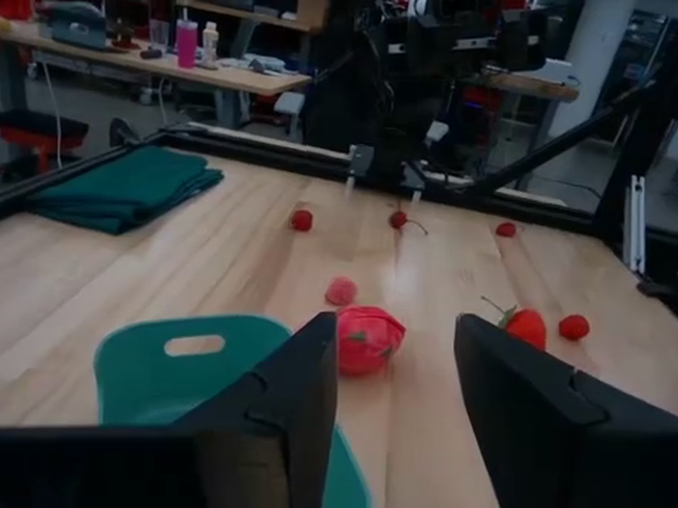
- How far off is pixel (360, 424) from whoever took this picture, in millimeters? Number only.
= 293
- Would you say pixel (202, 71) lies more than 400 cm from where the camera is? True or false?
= false
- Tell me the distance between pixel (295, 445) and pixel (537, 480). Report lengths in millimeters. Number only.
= 37
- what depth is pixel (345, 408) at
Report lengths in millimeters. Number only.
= 303
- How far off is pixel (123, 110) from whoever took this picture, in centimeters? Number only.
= 360.8
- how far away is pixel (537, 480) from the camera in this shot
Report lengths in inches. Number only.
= 2.7
